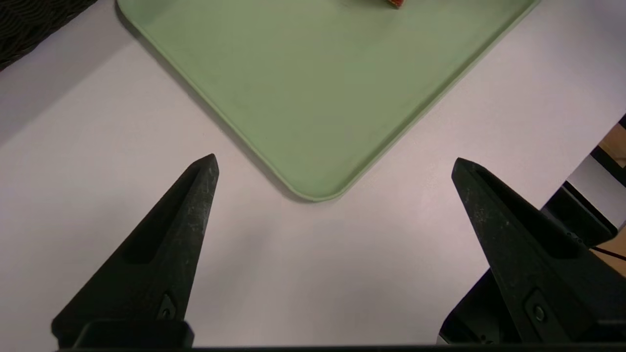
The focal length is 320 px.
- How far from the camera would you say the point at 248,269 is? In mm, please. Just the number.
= 262
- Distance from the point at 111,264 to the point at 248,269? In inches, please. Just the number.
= 7.8
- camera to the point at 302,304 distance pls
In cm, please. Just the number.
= 26.2
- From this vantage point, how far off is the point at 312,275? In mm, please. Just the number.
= 266
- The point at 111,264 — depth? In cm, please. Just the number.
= 7.2
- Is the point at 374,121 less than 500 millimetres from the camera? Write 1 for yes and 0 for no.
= 1
